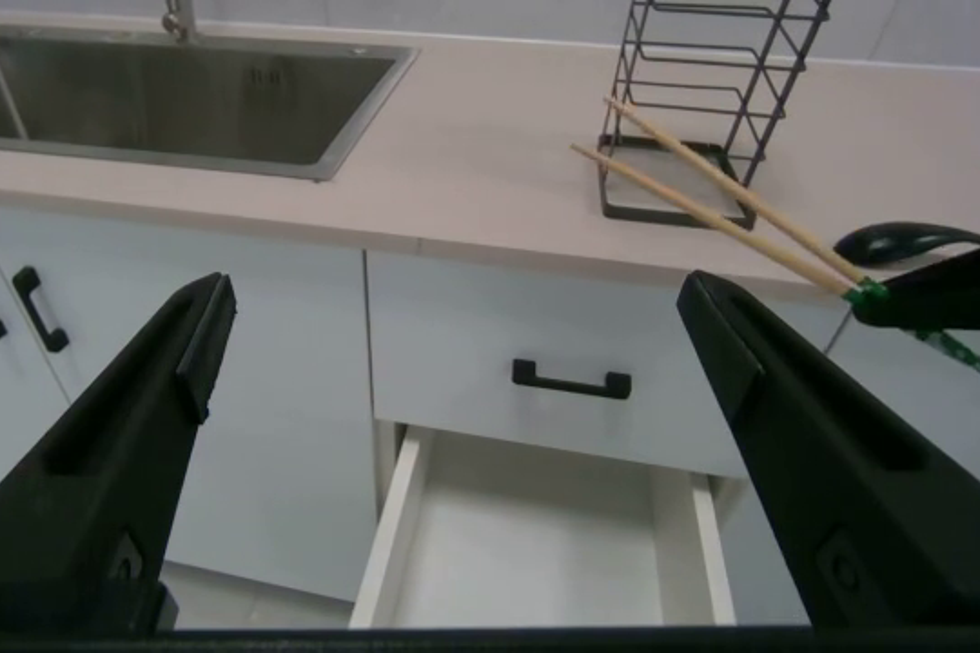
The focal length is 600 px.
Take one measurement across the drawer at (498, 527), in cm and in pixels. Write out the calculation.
Actual span ≈ 32.9 cm
Edges: (380, 527), (715, 527)
Apparent span = 715 − 380 = 335 px
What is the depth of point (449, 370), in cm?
56.2
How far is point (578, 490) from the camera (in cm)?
75.9
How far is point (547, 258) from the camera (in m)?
0.449
